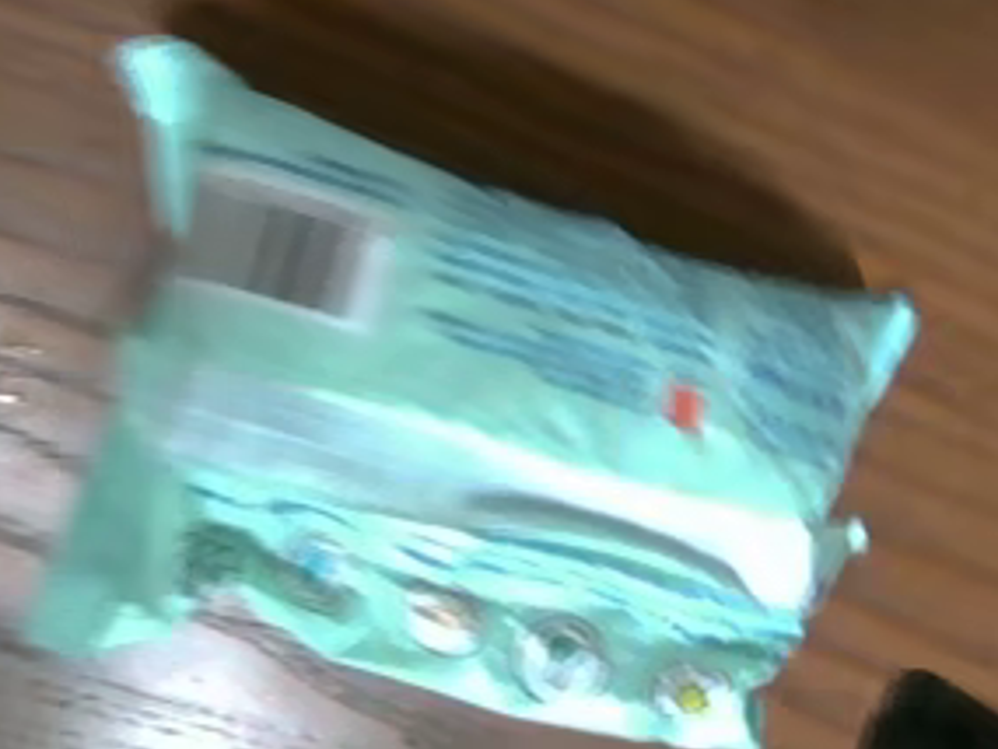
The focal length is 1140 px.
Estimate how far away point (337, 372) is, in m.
0.141
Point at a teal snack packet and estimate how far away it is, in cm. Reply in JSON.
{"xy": [484, 428], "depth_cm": 14.3}
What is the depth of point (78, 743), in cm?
19.6
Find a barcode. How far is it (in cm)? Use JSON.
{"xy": [274, 243], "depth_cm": 14.2}
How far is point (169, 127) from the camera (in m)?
0.148
